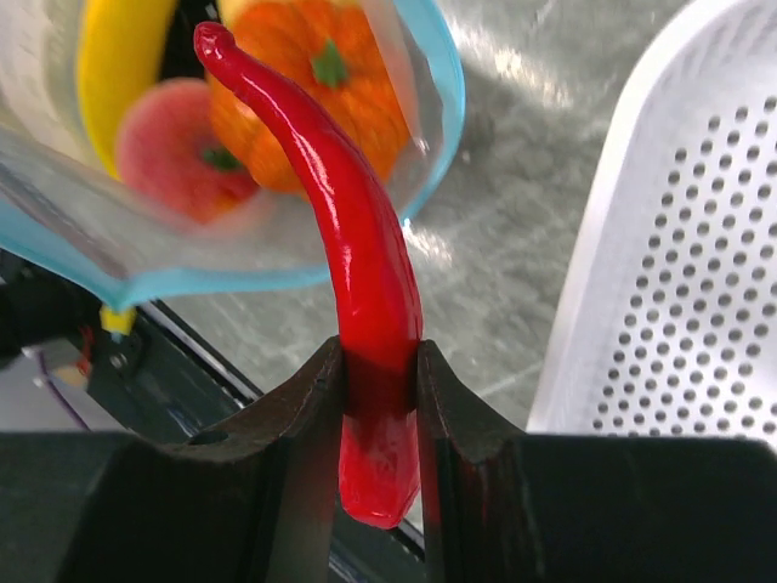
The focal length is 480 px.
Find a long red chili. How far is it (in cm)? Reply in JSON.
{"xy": [373, 279], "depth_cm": 12.5}
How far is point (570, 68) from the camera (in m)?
0.268
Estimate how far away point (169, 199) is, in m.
0.196
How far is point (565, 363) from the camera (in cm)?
22.2
